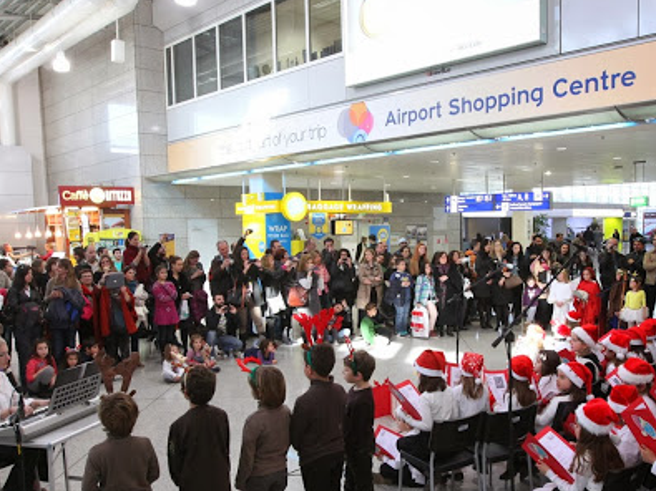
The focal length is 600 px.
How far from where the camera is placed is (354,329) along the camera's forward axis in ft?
38.2

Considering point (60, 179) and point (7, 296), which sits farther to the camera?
point (60, 179)

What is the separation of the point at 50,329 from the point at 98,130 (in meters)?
11.7

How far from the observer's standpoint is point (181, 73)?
55.0ft

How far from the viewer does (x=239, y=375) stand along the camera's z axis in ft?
29.3

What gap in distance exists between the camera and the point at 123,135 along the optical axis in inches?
692

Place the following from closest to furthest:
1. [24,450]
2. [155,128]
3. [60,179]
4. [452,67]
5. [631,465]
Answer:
[631,465], [24,450], [452,67], [155,128], [60,179]

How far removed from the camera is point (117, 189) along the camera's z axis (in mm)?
16736

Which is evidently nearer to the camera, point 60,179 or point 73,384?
point 73,384

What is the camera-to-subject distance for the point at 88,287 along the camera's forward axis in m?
9.06

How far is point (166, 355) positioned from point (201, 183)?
9.95m

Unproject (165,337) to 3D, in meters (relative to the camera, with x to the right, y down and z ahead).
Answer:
(-2.61, 1.52, 10.00)

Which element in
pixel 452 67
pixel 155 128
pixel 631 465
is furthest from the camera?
pixel 155 128

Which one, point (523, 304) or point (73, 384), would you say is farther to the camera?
point (523, 304)

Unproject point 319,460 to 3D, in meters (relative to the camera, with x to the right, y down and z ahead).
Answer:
(-0.05, 1.35, 3.70)

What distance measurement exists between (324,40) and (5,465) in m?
9.94

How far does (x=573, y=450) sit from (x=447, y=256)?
841 centimetres

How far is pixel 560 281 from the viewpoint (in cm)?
979

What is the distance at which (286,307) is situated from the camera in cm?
1126

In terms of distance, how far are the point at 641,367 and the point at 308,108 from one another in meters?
10.0

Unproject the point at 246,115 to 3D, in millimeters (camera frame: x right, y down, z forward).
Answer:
(-1829, -2993, 14319)

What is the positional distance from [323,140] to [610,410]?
9727mm

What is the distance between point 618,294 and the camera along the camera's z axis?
9.77 m
